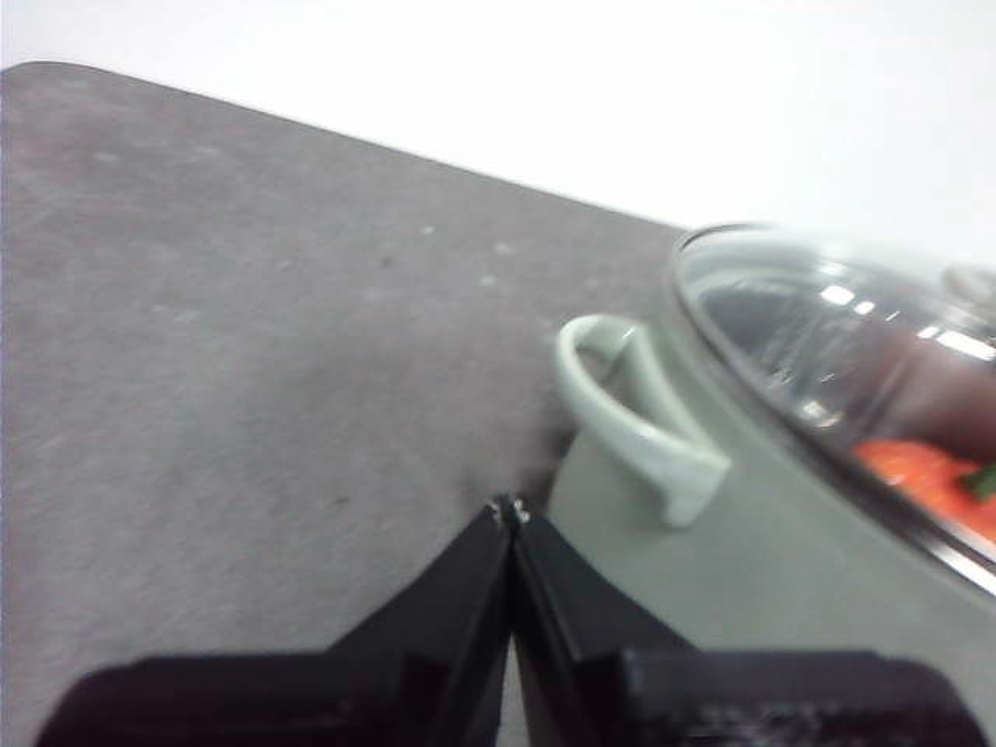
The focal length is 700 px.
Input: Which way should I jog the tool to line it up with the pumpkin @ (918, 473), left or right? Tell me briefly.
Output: It's right for the pumpkin @ (918, 473).
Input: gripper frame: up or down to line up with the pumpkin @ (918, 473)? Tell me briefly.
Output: Go down.
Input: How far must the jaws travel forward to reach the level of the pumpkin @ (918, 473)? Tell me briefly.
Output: About 14.1cm, forward only.
